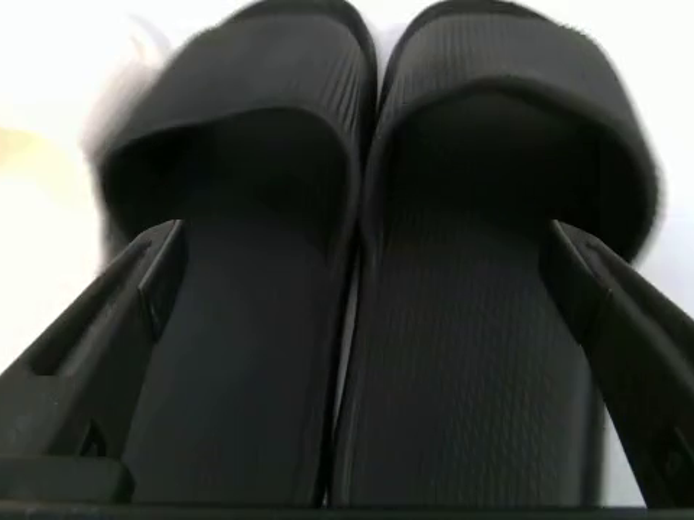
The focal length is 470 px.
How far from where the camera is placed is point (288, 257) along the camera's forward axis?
0.654 ft

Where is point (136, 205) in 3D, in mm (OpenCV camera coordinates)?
(-88, -23, 196)

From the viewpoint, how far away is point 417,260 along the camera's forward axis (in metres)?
0.197

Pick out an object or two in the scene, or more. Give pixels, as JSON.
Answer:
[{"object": "black slippers", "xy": [482, 130]}]

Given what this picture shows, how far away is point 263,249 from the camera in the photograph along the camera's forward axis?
20.1 centimetres

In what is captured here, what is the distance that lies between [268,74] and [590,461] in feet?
0.568

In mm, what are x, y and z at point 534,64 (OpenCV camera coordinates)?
(61, -64, 155)

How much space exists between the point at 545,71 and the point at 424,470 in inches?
5.55

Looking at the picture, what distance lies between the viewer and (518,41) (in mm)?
166

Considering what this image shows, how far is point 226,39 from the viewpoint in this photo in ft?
0.612

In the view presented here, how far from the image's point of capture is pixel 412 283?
194 millimetres

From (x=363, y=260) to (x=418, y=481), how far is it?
8.6cm

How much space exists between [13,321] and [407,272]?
0.704 feet

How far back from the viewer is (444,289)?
0.623 ft

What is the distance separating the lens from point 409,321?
188 millimetres
